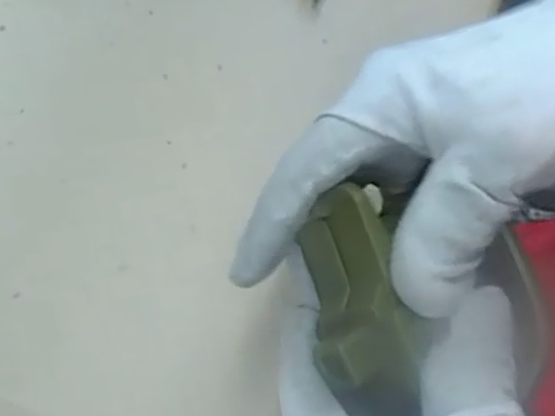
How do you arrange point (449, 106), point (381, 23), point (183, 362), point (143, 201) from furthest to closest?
point (381, 23) > point (143, 201) > point (183, 362) > point (449, 106)

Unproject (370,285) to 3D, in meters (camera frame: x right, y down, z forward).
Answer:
(0.030, 0.025, 0.242)

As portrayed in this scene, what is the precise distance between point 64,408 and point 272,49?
0.664 feet

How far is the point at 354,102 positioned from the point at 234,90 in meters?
0.146

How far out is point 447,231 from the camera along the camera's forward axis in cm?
22.8

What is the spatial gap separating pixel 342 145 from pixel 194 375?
13.2cm

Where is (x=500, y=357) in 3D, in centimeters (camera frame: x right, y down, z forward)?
(6.8, 4.6, 22.7)

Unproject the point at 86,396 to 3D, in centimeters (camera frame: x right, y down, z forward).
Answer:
(-8.2, 8.1, 31.6)

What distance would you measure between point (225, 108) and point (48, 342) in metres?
0.140

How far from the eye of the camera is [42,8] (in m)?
0.398

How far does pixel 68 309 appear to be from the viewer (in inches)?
13.09

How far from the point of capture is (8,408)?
1.032ft

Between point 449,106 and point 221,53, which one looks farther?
point 221,53

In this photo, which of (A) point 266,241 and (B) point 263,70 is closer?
(A) point 266,241

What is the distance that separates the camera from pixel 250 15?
0.397 meters

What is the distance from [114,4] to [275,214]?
207 millimetres

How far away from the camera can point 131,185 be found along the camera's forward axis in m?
0.357

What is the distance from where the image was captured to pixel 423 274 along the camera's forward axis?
0.752ft

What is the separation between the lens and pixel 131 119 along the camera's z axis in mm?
372

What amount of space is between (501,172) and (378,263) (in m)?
0.048

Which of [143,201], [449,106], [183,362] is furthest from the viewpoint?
[143,201]

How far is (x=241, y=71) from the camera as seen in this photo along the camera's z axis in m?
0.382
